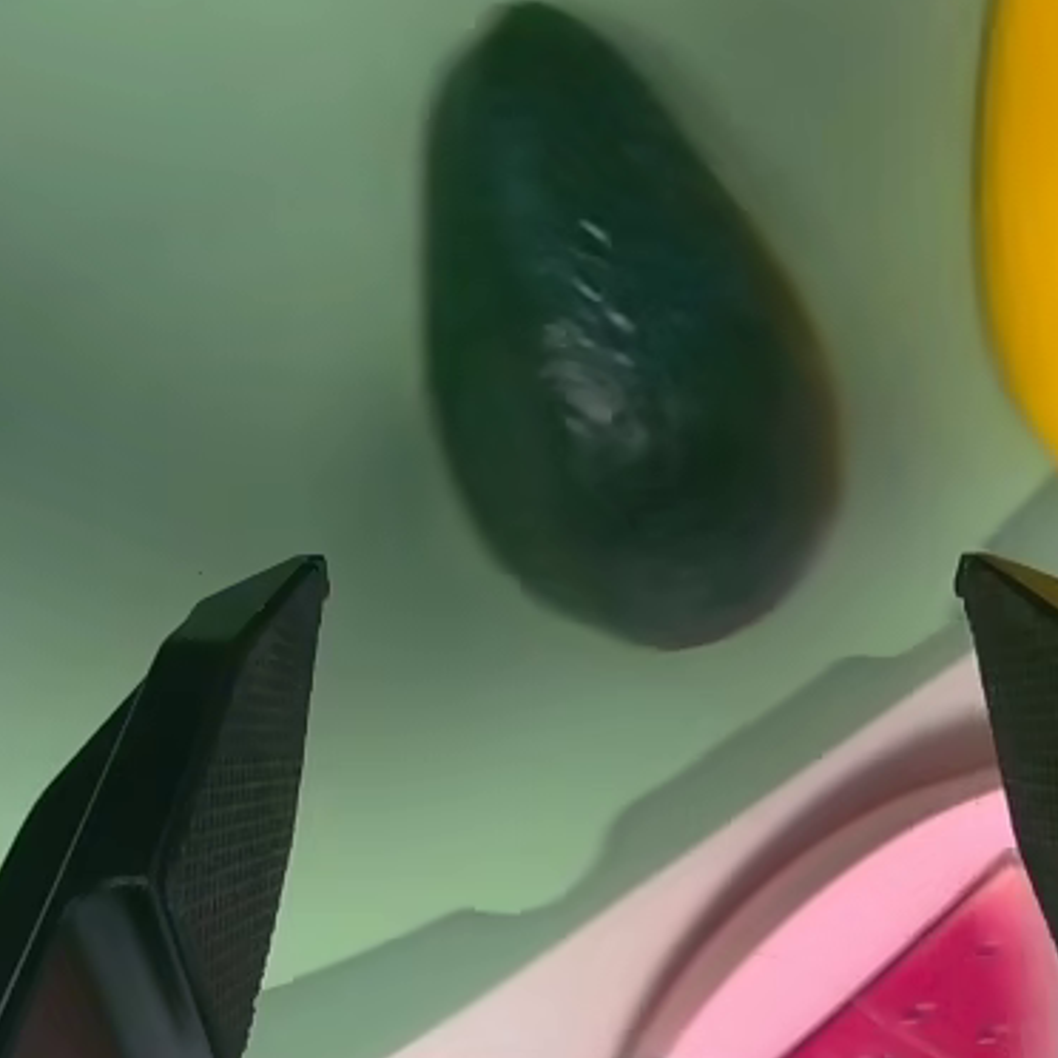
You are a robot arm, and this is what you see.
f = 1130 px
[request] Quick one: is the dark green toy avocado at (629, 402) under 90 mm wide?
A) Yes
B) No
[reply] A
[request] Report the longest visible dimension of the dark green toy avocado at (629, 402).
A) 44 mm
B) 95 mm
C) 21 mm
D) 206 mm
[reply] B
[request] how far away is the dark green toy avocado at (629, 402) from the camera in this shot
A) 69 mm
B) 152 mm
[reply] B
